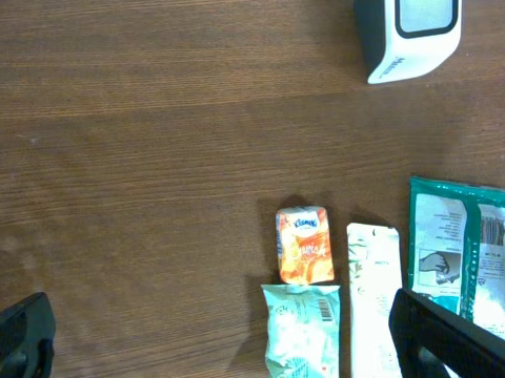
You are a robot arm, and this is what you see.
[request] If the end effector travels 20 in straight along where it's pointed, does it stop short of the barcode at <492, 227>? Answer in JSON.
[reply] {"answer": false}
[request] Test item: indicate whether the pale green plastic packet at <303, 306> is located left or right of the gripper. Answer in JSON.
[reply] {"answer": "right"}
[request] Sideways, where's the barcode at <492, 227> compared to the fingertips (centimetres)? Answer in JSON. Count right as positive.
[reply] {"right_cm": 31}
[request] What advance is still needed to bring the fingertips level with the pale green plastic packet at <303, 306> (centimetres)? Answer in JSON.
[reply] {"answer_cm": 19}
